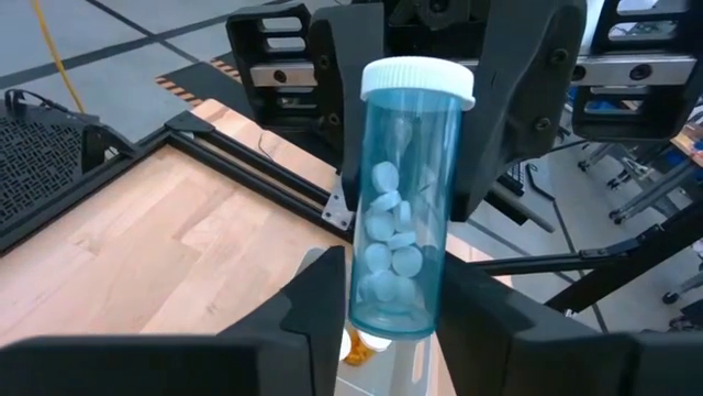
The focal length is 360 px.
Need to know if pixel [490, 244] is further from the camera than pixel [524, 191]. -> Yes
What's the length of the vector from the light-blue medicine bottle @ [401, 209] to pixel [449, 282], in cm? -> Roughly 2.1 centimetres
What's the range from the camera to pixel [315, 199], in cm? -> Roughly 63.8 centimetres
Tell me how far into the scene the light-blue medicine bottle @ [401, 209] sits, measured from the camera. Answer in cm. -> Roughly 8.2 centimetres
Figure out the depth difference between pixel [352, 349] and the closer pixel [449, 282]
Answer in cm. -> Roughly 35.0 centimetres
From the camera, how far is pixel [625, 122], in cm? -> Roughly 14.6 centimetres
